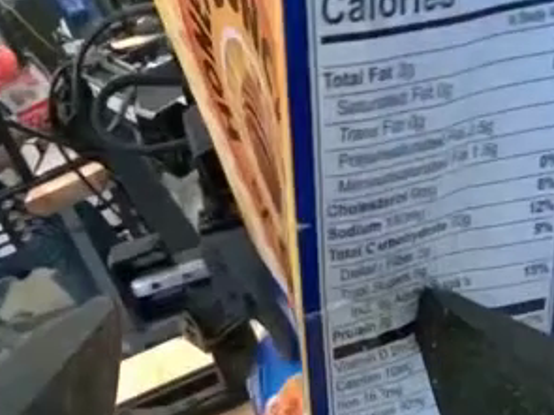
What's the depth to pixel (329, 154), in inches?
Around 3.7 in.
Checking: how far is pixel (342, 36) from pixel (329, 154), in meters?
0.017 m or so.
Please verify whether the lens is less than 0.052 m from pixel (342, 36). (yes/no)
No
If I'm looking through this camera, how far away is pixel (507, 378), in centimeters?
8.4 cm or so.
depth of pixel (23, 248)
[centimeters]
The camera is 210.5 cm from pixel (23, 248).
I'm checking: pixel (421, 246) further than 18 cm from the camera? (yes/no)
No
